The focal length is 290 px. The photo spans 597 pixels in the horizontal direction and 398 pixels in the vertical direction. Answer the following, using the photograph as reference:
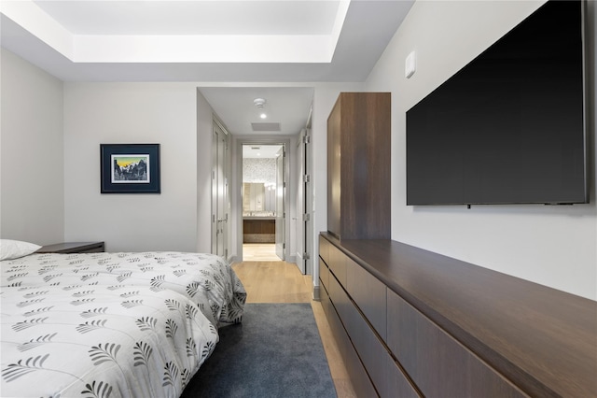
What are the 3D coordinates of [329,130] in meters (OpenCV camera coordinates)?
(0.33, -0.73, 3.08)

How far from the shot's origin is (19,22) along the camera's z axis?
7.61ft

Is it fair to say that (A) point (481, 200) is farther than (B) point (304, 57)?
No

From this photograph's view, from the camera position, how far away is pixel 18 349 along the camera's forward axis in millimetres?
804

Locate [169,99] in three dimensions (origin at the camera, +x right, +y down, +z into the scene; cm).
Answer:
(-150, -115, 335)

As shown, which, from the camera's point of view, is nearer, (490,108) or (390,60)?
(490,108)

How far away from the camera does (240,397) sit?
164 cm

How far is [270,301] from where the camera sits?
330 cm

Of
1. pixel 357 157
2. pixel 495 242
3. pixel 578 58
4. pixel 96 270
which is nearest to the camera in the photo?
pixel 578 58

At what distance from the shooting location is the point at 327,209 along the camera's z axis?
3.29m

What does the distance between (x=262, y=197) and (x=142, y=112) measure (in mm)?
5756

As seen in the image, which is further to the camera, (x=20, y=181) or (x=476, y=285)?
(x=20, y=181)

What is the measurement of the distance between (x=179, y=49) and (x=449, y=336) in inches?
128

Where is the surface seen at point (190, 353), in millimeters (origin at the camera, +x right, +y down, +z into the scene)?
(-482, 691, 1294)

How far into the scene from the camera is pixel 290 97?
3695mm

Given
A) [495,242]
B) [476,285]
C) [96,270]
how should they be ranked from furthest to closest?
[96,270] > [495,242] > [476,285]

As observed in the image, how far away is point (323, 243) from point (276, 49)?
1994 millimetres

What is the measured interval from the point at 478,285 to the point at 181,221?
3074 mm

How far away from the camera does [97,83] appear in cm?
335

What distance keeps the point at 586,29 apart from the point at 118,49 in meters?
3.50

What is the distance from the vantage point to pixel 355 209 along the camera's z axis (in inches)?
97.5

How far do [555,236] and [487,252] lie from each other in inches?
13.7

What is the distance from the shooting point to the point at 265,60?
2.89m
